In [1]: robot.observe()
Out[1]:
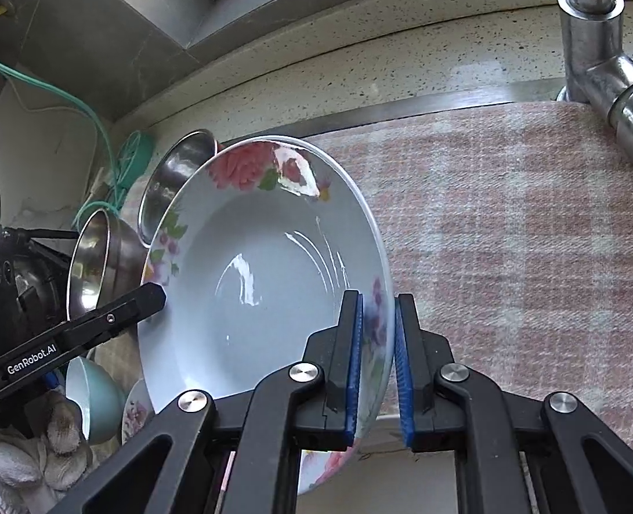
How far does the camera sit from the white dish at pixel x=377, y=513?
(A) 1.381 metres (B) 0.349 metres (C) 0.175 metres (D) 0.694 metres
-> (C)
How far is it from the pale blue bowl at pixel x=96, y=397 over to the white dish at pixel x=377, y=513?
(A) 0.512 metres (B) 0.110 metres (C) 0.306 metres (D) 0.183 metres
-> (C)
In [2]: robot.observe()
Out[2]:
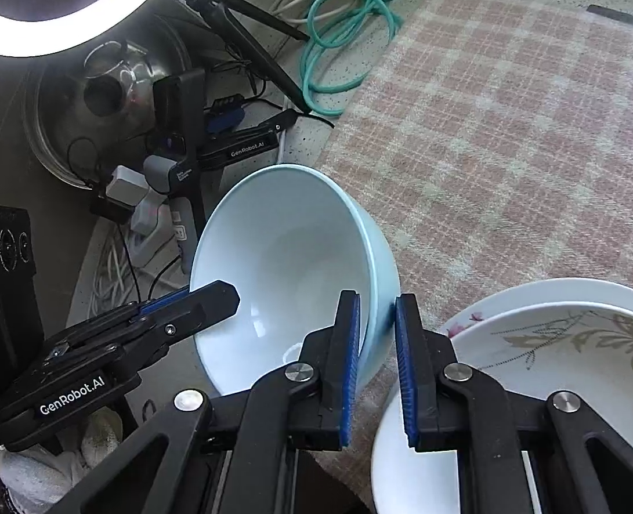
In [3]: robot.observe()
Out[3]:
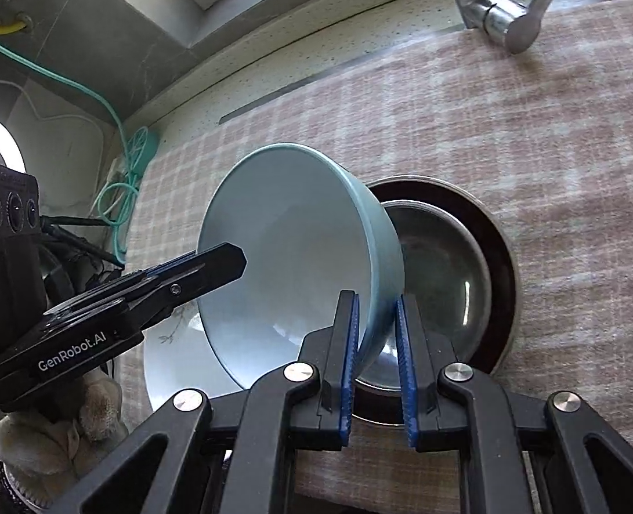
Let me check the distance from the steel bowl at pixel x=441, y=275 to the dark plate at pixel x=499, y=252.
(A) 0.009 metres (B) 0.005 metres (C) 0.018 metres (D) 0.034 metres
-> (D)
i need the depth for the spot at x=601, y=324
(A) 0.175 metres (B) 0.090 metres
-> (A)
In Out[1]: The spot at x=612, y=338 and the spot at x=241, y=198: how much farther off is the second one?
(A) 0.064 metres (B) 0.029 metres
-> (A)
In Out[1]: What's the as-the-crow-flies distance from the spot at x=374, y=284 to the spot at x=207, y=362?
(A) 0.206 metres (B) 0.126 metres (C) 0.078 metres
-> (B)
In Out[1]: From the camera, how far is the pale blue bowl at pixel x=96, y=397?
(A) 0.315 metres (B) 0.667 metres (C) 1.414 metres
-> (A)
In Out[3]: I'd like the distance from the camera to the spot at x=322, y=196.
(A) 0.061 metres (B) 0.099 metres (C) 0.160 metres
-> (C)
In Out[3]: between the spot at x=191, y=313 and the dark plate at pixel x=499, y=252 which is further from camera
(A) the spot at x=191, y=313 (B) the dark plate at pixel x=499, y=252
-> (A)
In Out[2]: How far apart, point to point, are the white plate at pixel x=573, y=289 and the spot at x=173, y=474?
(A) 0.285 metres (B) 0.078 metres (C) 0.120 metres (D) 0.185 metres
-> (D)
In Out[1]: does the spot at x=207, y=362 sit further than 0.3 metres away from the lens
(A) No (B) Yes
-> (A)
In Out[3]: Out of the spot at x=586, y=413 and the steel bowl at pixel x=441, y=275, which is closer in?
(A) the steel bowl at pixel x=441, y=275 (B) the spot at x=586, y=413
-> (B)
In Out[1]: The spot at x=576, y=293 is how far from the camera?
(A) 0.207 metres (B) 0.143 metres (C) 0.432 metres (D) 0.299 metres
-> (B)
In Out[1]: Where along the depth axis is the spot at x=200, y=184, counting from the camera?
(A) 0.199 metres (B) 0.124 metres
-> (A)
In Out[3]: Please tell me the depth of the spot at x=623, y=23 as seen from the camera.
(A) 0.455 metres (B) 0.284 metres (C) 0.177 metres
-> (C)
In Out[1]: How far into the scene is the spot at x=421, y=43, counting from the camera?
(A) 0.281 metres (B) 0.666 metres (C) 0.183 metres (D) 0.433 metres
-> (A)
